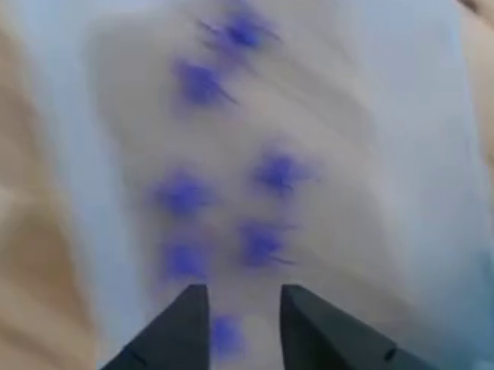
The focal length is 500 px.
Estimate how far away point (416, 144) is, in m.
0.22
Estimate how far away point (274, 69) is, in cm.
21.2
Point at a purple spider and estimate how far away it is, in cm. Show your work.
Position in the image: (182, 194)
Edges: (165, 178), (198, 210)
Size in pixels = sqrt((198 - 165)**2 + (210 - 178)**2) = 46 px
True size ~ 2.0 cm
Distance = focal length * true size / size in pixels = 500 * 2.0 / 46 = 21.7 cm
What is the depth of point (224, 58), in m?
0.21
